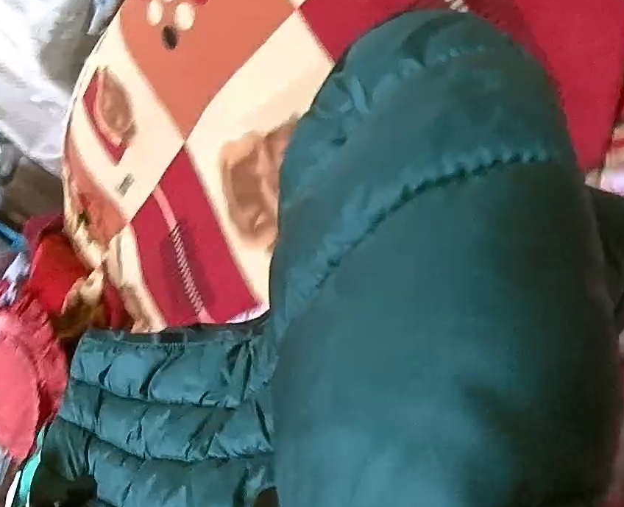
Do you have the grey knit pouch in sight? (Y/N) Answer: N.
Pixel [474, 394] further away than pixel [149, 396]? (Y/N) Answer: N.
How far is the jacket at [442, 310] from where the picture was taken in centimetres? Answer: 6.2
